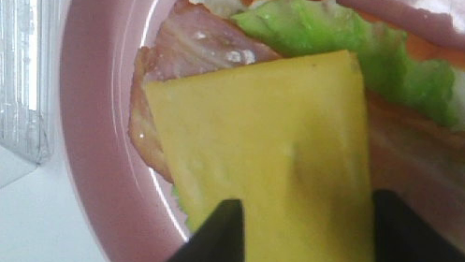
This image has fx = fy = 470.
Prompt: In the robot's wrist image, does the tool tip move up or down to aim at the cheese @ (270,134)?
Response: Up

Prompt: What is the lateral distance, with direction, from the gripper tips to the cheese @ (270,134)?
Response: 8 millimeters left

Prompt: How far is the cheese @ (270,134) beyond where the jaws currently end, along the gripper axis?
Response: 16 millimeters

